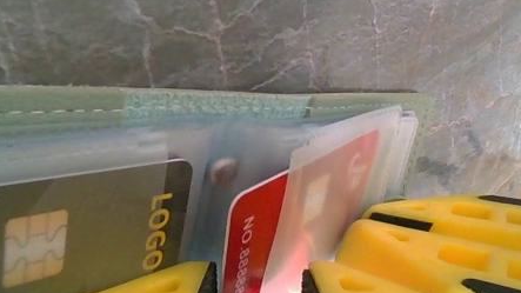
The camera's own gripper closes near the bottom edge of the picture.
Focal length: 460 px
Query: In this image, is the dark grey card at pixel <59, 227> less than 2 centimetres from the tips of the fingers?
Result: No.
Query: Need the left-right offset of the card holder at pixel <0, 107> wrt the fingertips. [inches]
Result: Something like 1.4 inches left.
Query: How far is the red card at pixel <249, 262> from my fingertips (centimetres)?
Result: 0.6 centimetres.
